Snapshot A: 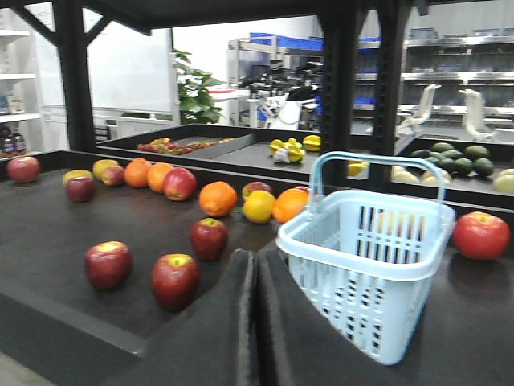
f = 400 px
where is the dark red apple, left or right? Left
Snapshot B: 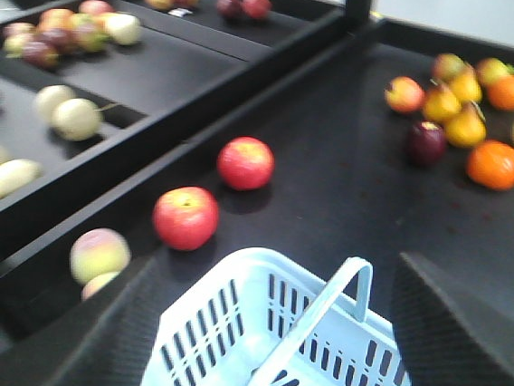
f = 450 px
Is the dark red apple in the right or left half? Right
